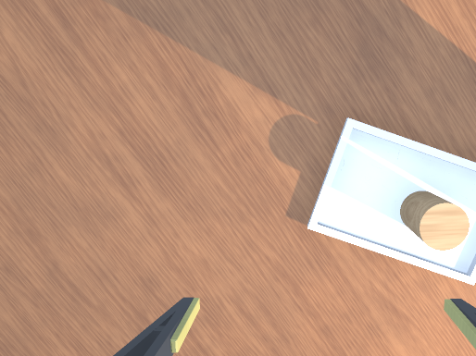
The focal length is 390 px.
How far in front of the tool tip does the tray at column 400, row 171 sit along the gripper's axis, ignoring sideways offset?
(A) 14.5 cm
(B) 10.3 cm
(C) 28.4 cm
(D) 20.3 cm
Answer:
(C) 28.4 cm
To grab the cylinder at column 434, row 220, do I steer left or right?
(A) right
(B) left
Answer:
(A) right
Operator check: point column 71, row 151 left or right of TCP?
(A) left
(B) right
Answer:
(A) left
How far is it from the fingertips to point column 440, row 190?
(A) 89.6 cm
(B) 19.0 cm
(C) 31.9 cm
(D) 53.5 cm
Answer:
(C) 31.9 cm
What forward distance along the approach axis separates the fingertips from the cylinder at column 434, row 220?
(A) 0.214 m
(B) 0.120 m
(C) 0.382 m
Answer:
(A) 0.214 m
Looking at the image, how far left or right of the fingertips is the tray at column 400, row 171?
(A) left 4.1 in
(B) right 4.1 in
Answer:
(B) right 4.1 in
